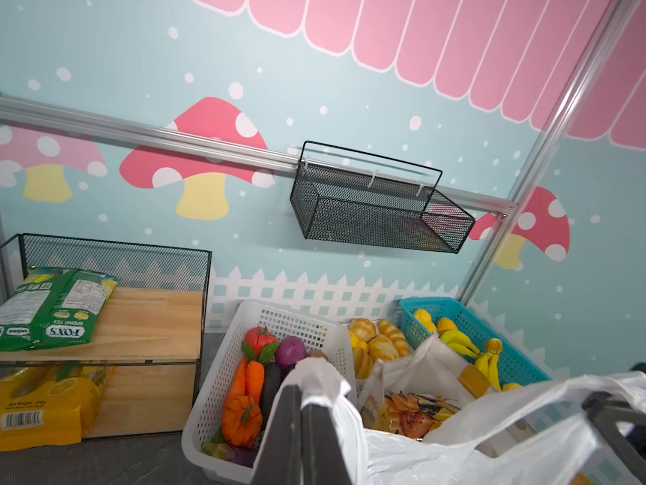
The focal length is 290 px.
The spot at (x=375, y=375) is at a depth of 18.3 inches.
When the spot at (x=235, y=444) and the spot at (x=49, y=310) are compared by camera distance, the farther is the spot at (x=235, y=444).
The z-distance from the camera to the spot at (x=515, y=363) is 32.5 inches.
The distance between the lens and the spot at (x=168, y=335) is 17.5 inches.
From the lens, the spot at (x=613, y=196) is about 27.7 inches away.
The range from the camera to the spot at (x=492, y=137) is 31.0 inches.
